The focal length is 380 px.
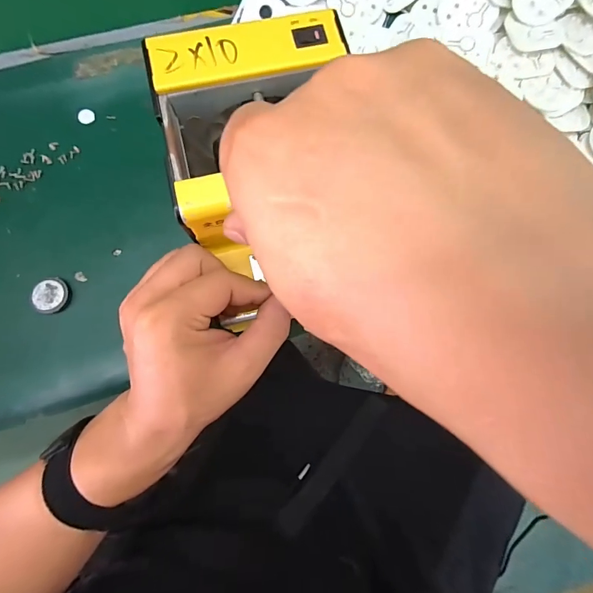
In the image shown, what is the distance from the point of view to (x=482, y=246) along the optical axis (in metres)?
0.073

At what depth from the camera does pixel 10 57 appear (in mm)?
376

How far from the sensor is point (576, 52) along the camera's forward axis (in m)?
0.343

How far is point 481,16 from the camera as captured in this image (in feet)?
1.183

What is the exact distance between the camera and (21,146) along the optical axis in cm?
36.5

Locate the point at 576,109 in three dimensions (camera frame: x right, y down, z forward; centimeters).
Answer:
(28.3, -18.9, 35.7)

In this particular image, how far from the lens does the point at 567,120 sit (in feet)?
1.164

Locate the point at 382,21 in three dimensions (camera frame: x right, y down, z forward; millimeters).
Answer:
(94, -298, 384)

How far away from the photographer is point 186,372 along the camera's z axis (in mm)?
225

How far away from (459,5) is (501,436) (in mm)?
450

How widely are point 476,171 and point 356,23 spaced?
407 mm

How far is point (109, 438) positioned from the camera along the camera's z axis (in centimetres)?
25.8

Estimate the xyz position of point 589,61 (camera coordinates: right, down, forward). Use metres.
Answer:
(0.288, -0.231, 0.343)

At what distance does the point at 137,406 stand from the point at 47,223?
225mm

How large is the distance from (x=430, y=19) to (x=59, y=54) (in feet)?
1.257

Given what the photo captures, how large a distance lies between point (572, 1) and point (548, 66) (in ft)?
0.205

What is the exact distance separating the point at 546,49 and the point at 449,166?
0.409 meters

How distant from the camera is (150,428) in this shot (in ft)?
0.808
